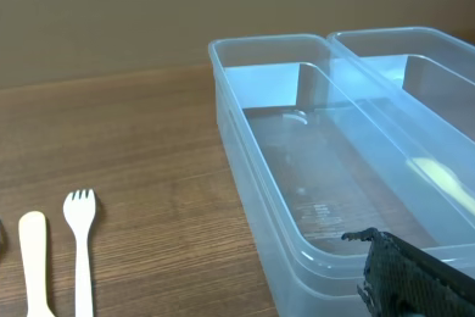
Using clock directions with 12 straight ahead, is the container located at 337,174 nearer 3 o'clock or 9 o'clock for someone behind the camera facing the same way?
3 o'clock.
As the camera sees it, are both 'the gripper isn't right of the thin white plastic utensil located at 34,274' and 'the thin white plastic utensil located at 34,274 isn't left of the gripper' true?
No.
